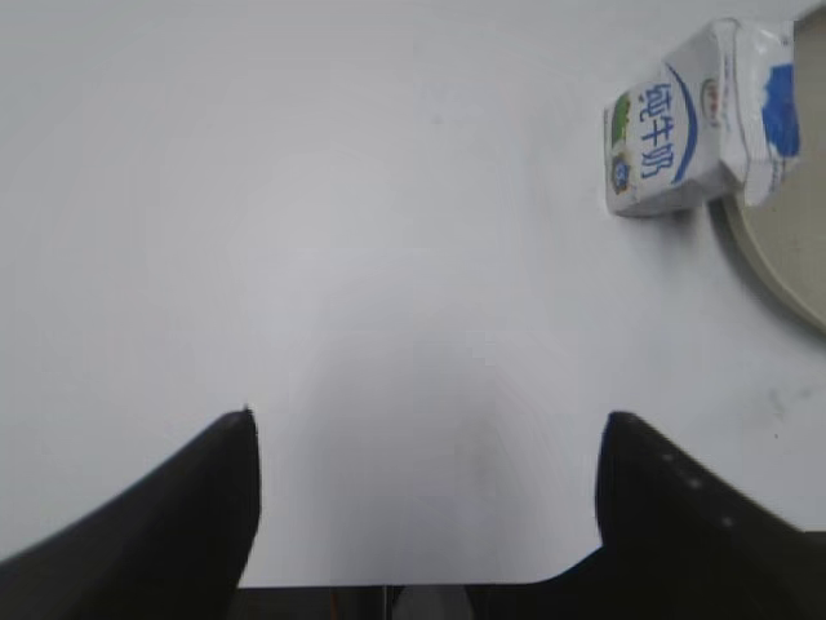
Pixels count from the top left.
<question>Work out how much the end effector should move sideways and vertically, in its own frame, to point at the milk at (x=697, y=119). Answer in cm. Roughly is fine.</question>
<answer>12 cm right; 5 cm up</answer>
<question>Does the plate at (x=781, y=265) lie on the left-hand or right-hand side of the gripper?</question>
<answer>right</answer>
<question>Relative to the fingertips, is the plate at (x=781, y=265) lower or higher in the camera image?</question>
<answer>higher</answer>
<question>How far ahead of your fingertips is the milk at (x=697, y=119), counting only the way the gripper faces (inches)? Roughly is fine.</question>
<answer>7 in</answer>
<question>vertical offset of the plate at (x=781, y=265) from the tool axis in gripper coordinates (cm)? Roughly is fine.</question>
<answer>4 cm down</answer>
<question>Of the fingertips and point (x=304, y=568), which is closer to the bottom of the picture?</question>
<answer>point (x=304, y=568)</answer>
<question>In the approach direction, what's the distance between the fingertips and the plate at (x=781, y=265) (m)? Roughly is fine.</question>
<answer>0.24 m</answer>
